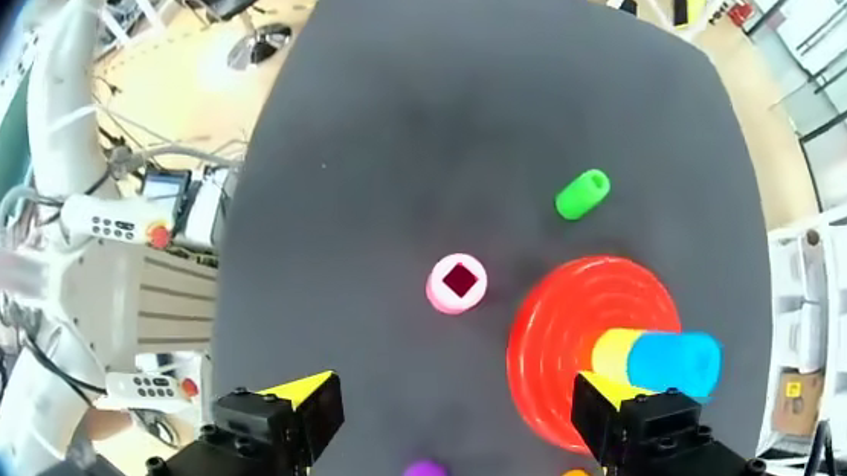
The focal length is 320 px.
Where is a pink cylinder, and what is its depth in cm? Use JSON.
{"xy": [458, 278], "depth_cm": 20.0}
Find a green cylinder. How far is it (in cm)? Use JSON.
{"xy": [583, 194], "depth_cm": 23.6}
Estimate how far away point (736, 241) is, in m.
0.305
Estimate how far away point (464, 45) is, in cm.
29.8
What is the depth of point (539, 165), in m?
0.280
